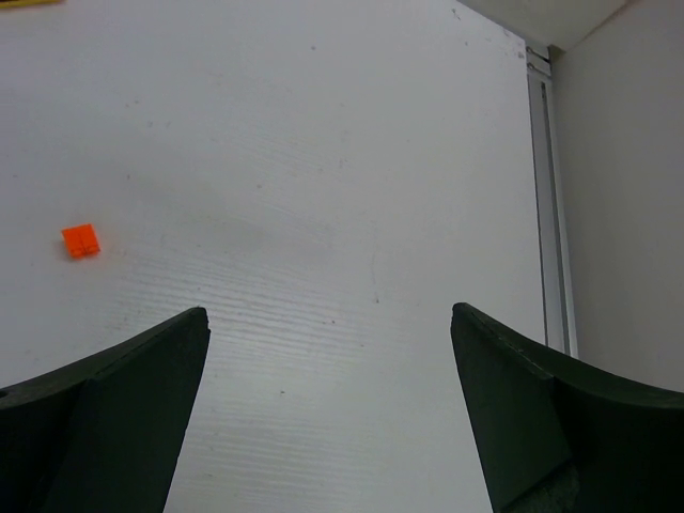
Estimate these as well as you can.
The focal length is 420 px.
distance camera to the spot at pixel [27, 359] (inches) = 9
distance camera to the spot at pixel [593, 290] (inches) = 18
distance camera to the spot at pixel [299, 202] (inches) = 13
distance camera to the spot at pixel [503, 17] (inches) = 21
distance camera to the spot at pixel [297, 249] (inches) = 12
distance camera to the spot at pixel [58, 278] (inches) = 9
